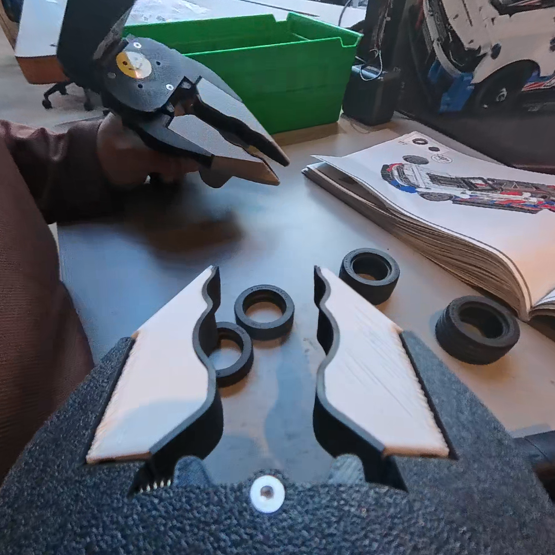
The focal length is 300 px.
Would you say the surface at (217, 285) lies more than 5 centimetres from where the camera is? Return JSON. -> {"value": true}
Camera distance of the flat tire @ (263, 312) in cm? Return JSON. -> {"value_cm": 22.7}
Compared with the surface at (238, 300), is the surface at (321, 380) farther from the camera? Return JSON. -> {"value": false}
Can you tell how far the surface at (56, 12) is from the camera in cm? Return JSON. -> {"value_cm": 72.1}
Could you estimate how far the surface at (506, 74) is from the camera in cm? Return JSON. -> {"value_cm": 36.9}
I wonder if the surface at (61, 203) is further away from the camera than the surface at (247, 440). Return JSON. -> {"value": true}
Give me the direct distance from the surface at (56, 12) to the flat tire @ (263, 312). Use cm. Return JSON. -> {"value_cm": 93.1}
From the surface at (238, 300), how far is the surface at (217, 285) in cm? Return JSON. -> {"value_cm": 8.8}
